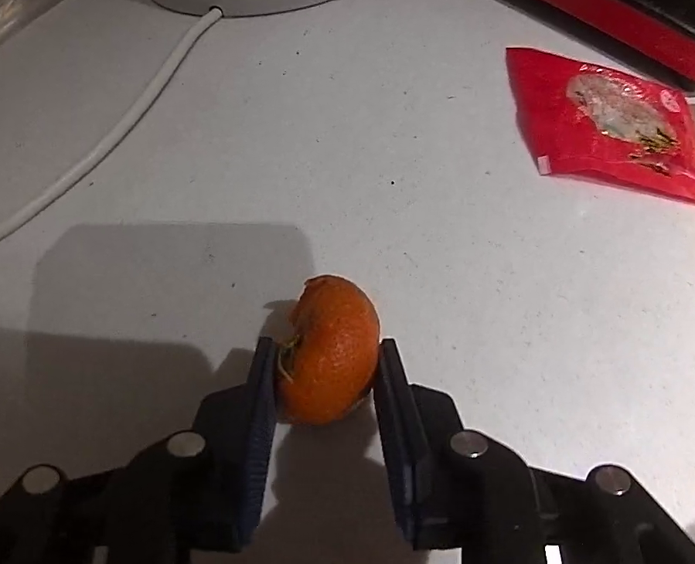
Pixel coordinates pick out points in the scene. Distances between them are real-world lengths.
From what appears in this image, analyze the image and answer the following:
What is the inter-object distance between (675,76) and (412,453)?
288 mm

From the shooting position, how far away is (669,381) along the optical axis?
0.14 meters

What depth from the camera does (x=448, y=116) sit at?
0.627 feet

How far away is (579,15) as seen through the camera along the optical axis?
21.9 cm

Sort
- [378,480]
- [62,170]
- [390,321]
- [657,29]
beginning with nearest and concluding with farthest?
[378,480], [390,321], [62,170], [657,29]

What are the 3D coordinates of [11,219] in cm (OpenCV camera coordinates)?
(-13.2, -2.2, 15.3)

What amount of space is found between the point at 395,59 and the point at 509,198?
0.297ft

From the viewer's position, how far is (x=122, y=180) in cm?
16.7

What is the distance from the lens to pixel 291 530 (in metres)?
0.12

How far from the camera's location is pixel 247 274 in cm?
15.1

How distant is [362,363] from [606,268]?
0.353ft

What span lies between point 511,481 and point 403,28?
0.22m

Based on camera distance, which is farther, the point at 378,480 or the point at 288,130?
the point at 288,130

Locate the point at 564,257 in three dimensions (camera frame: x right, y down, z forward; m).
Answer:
(0.079, -0.008, 0.161)

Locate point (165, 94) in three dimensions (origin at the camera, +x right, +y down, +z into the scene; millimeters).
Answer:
(-82, -83, 190)

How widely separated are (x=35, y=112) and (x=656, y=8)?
13.00 inches

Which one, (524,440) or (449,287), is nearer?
(524,440)

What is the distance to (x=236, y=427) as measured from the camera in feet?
0.27

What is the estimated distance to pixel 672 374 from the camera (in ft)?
0.46

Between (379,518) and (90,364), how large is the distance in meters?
0.10

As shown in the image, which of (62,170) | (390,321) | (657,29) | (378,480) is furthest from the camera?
(657,29)

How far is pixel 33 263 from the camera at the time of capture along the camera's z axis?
148 mm

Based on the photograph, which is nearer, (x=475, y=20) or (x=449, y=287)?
(x=449, y=287)
